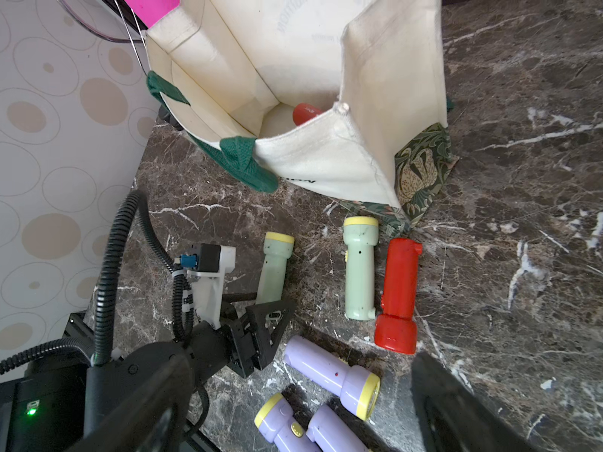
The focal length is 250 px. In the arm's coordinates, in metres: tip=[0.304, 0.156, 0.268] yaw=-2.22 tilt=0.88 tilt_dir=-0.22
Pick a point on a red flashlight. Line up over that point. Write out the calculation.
Red flashlight: at (395, 333)
Spot straight below the gripper: (390, 332)
Gap right in the image ~ 0.005 m
Gap up in the image ~ -0.002 m
Image right, in the arm's axes = (cos(yaw), sin(yaw)) = (cos(-2.22), sin(-2.22)) = (-0.605, -0.797)
Image up, in the arm's axes = (-sin(yaw), cos(yaw)) = (0.797, -0.605)
Move = gap right * image right + gap up * image up = 0.005 * (-0.605, -0.797) + (-0.002) * (0.797, -0.605) = (-0.005, -0.003) m
Goal = tip + move = (0.304, 0.156) + (-0.005, -0.003) = (0.299, 0.153) m
Distance to move = sqrt((-0.005)**2 + (-0.003)**2) = 0.006 m
Lined up to begin with (within 0.02 m)? 0.006 < 0.02, so yes
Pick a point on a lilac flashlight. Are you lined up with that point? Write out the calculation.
Lilac flashlight: at (352, 383)
Spot straight below the gripper: (390, 332)
Gap right in the image ~ -0.046 m
Gap up in the image ~ -0.054 m
Image right, in the arm's axes = (cos(yaw), sin(yaw)) = (cos(-2.22), sin(-2.22)) = (-0.605, -0.797)
Image up, in the arm's axes = (-sin(yaw), cos(yaw)) = (0.797, -0.605)
Move = gap right * image right + gap up * image up = -0.046 * (-0.605, -0.797) + (-0.054) * (0.797, -0.605) = (-0.015, 0.069) m
Goal = tip + move = (0.304, 0.156) + (-0.015, 0.069) = (0.289, 0.225) m
Distance to move = sqrt((-0.015)**2 + 0.069**2) = 0.071 m
Lined up (within 0.02 m)? 0.071 >= 0.02, so no
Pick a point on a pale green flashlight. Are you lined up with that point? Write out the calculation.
Pale green flashlight: at (360, 226)
Spot straight below the gripper: (390, 332)
Gap right in the image ~ -0.024 m
Gap up in the image ~ 0.115 m
Image right, in the arm's axes = (cos(yaw), sin(yaw)) = (cos(-2.22), sin(-2.22)) = (-0.605, -0.797)
Image up, in the arm's axes = (-sin(yaw), cos(yaw)) = (0.797, -0.605)
Move = gap right * image right + gap up * image up = -0.024 * (-0.605, -0.797) + 0.115 * (0.797, -0.605) = (0.106, -0.050) m
Goal = tip + move = (0.304, 0.156) + (0.106, -0.050) = (0.410, 0.106) m
Distance to move = sqrt(0.106**2 + (-0.050)**2) = 0.117 m
Lined up (within 0.02 m)? 0.117 >= 0.02, so no
